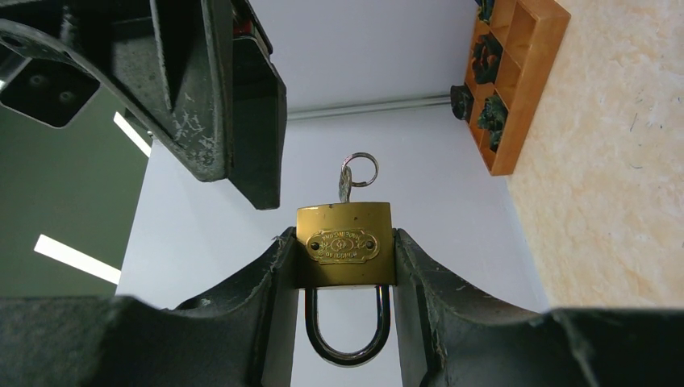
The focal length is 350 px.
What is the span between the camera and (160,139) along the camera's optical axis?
0.128 metres

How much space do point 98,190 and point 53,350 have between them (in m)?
2.845

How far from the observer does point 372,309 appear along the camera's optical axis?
73.7 cm

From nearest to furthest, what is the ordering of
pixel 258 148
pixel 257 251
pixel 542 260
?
1. pixel 258 148
2. pixel 542 260
3. pixel 257 251

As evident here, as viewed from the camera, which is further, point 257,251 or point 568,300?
point 257,251

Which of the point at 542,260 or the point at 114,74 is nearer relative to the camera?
the point at 114,74

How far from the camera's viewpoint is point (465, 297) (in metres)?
0.079

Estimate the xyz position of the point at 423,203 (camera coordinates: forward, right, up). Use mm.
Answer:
(843, 182, -24)

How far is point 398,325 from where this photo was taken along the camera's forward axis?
0.076m

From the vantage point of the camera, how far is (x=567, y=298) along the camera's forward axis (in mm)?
610

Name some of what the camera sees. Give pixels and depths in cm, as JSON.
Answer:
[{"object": "padlock", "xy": [346, 243], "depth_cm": 12.5}]

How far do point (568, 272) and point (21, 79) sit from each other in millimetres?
726

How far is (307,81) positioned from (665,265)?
799 mm

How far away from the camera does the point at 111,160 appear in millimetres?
2403

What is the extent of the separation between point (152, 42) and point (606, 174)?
0.559 meters

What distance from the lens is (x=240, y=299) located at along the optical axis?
0.250ft

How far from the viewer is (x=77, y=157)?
2.263 m

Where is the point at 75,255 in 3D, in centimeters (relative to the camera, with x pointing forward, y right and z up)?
(224.2, -177.3, -40.2)
